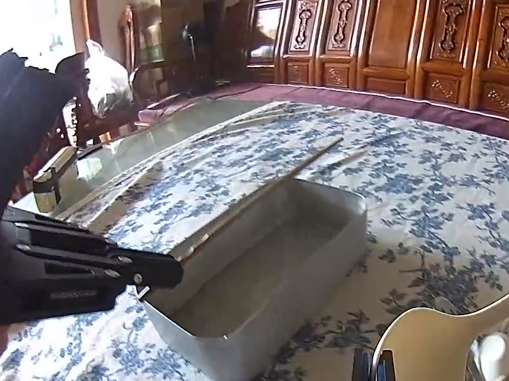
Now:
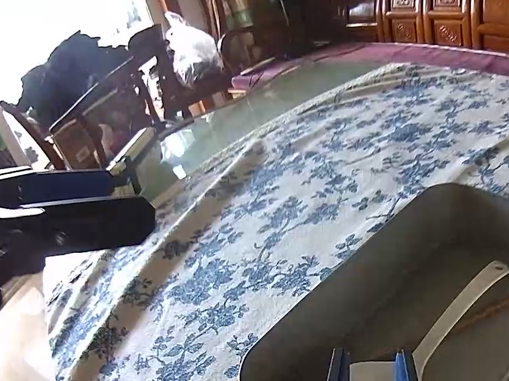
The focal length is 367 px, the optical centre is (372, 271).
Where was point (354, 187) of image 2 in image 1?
[226, 192]
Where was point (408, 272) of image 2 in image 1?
[256, 241]
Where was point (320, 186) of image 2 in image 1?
[202, 193]
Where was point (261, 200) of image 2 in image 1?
[157, 203]
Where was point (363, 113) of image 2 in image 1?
[242, 141]
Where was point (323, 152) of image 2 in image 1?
[207, 169]
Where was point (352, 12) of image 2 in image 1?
[253, 54]
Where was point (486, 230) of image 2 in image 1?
[311, 210]
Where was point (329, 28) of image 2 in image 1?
[231, 67]
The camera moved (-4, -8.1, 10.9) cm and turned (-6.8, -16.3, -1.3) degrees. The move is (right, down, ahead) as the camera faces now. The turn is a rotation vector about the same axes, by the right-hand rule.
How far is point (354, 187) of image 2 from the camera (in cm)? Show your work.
Match in image 1: (226, 192)
Lens distortion: too large to triangulate
Depth by eye ≈ 38.4 cm
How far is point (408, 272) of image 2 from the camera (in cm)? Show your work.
Match in image 1: (256, 241)
Lens distortion: small
Corrected for the turn = (256, 241) rotated by (6.8, 16.3, 1.3) degrees = (364, 197)
Shift in y = 197 - 272 = -75 px
Pixels from centre = 197 - 271 = -74 px
Depth = (focal length × move down - pixels from centre × move ahead) / shift = (367 × (-8.1) - (-74) × 10.9) / (-75) = (-2972.7 - (-806.6)) / (-75) = -2166.1 / (-75) = 28.9 cm
